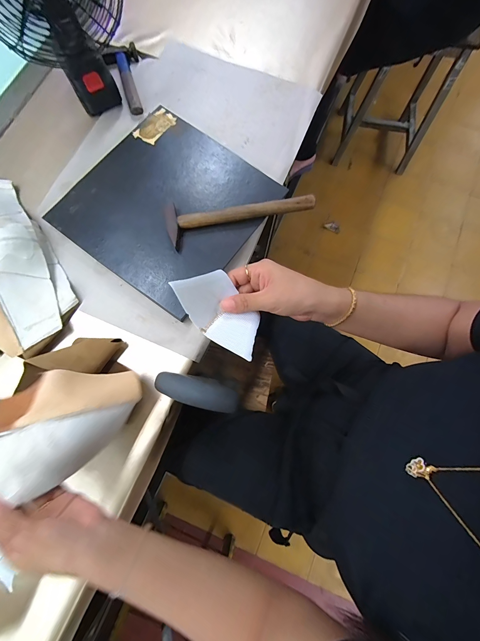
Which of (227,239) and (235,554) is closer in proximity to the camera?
(227,239)

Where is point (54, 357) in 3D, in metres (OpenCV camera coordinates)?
(-0.274, 0.055, 0.409)

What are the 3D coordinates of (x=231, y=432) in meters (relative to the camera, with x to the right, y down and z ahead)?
(-0.018, 0.228, 0.563)

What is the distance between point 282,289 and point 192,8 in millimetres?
739

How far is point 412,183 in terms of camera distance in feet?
4.240

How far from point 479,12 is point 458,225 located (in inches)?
29.07

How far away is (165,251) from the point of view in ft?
1.532

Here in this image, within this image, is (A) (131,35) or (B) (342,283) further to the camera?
(B) (342,283)

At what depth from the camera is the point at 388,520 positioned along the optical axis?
233mm

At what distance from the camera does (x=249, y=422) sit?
0.586 meters

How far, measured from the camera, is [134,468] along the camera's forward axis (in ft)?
1.354

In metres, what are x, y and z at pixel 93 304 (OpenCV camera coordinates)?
(-0.245, -0.026, 0.465)

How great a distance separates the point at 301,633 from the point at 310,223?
1.299 meters

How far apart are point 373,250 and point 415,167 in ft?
1.407

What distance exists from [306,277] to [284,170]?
328 mm

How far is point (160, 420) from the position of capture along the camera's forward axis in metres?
0.434

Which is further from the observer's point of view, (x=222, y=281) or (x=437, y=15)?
(x=437, y=15)

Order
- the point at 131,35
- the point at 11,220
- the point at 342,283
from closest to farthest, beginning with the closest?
1. the point at 11,220
2. the point at 131,35
3. the point at 342,283

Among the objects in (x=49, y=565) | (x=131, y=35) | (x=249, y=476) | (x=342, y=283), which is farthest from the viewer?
(x=342, y=283)

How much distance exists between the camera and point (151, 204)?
1.598ft

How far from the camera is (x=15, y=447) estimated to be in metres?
0.313

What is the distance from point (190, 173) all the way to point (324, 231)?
942mm

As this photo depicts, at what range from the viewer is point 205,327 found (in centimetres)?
30.4
